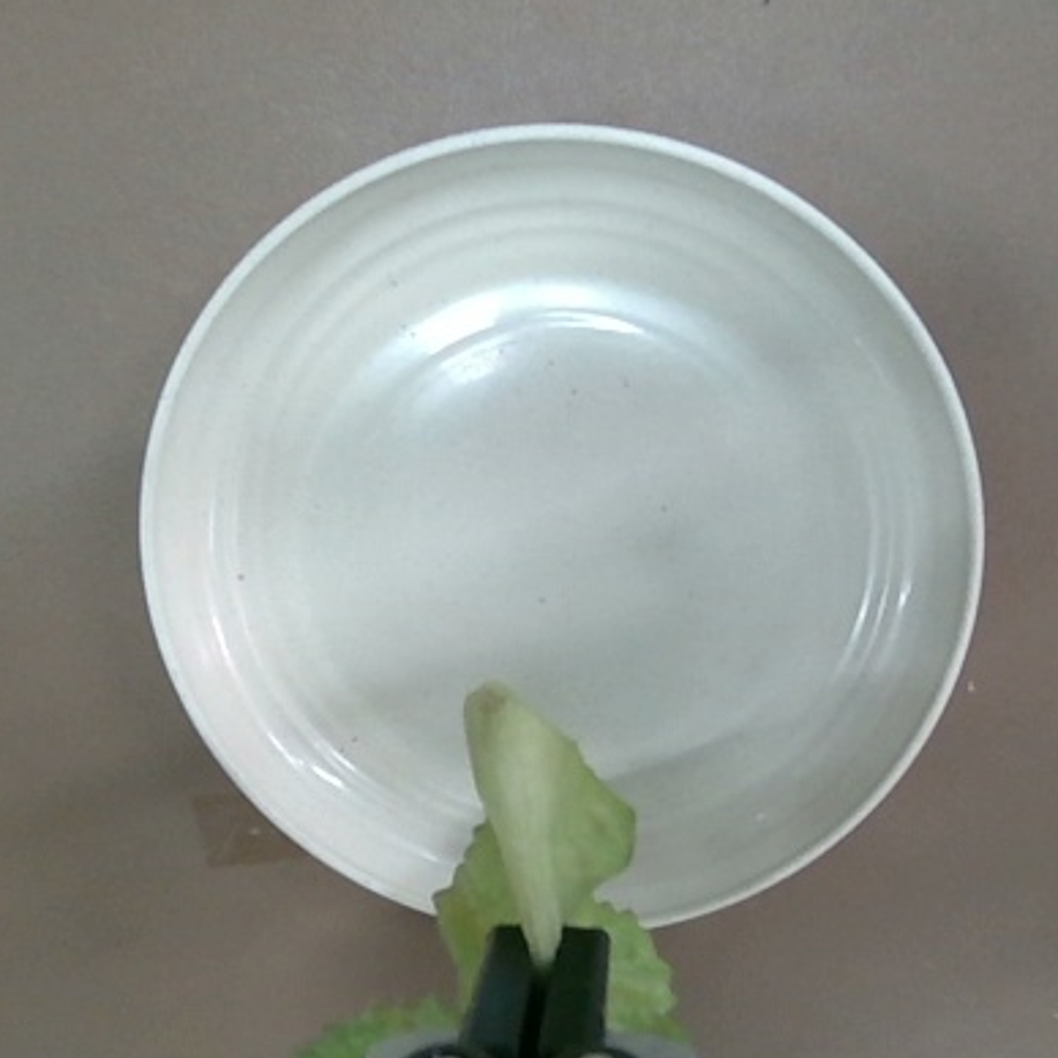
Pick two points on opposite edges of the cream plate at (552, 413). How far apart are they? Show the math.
Physical size ≈ 19.8 cm
Edges: (143, 492), (981, 549)
Size in the image = √((981 − 143)² + (549 − 492)²) = 840 px
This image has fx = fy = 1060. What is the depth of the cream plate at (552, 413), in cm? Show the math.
Depth = focal length × physical size / size in the image = 1060 × 19.8 / 840 = 25.0 cm
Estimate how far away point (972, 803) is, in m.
0.302
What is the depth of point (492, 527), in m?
0.270
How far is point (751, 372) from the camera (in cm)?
25.6
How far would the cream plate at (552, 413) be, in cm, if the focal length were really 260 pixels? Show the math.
Depth = focal length × physical size / size in the image = 260 × 19.8 / 840 = 6.1 cm
